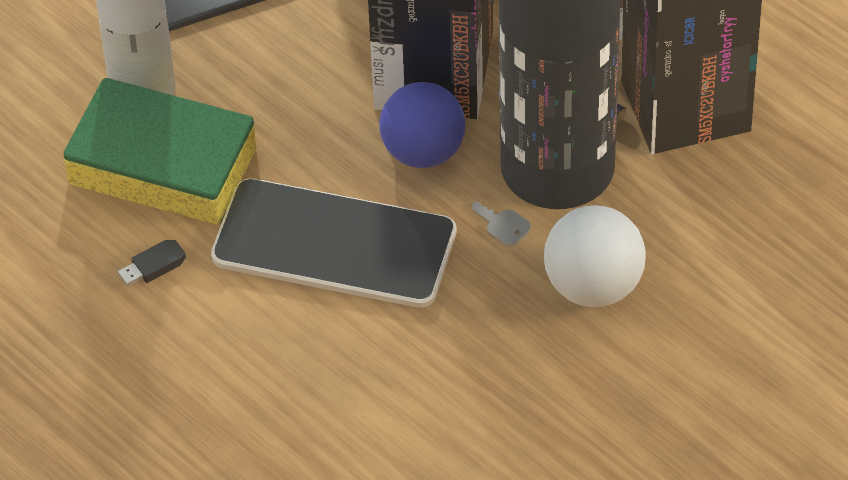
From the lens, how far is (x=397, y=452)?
7.133 feet

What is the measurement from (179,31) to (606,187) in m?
0.321

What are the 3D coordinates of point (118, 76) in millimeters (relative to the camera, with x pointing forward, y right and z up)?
(2318, -203, 109)

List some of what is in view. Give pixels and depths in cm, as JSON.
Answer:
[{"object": "plug", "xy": [153, 262], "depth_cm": 225.7}, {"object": "phone", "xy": [334, 242], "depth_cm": 226.4}]

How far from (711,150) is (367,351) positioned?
0.911 ft

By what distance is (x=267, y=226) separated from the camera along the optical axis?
227.4cm

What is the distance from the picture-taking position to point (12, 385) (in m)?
2.212

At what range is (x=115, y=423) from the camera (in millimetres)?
2192

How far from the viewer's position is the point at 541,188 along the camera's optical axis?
7.455 ft

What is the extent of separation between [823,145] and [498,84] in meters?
0.223

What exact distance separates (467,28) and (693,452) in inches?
12.48

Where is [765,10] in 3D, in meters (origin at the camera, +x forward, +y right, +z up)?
(2.387, 0.234, 0.157)

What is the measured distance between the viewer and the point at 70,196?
7.555ft

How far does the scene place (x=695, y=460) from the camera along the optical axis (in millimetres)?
2165

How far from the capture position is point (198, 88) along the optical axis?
2.356 metres
